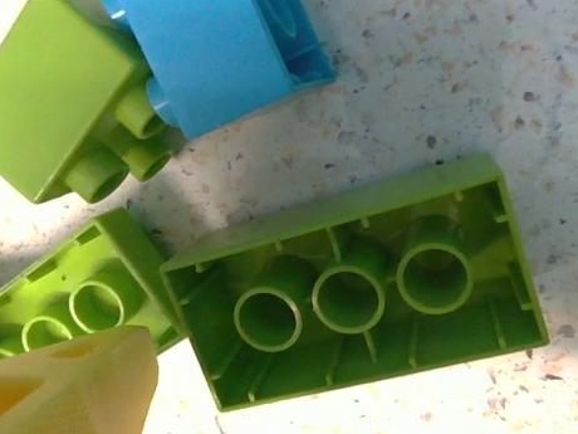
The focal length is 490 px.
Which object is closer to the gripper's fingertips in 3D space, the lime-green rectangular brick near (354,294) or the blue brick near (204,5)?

lime-green rectangular brick

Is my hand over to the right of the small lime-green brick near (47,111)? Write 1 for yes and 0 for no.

1

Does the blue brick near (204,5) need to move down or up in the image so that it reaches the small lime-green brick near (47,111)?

down

